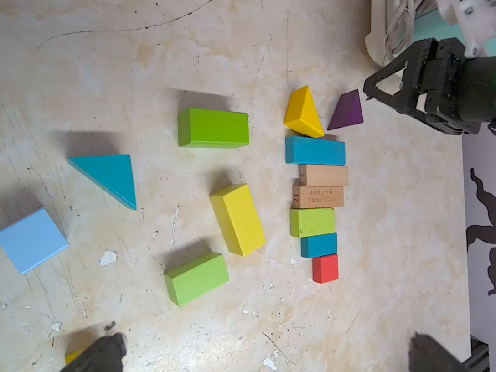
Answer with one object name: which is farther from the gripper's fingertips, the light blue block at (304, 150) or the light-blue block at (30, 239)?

the light blue block

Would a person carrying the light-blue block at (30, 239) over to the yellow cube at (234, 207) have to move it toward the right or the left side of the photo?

right

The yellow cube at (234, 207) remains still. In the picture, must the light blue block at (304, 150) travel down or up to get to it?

down

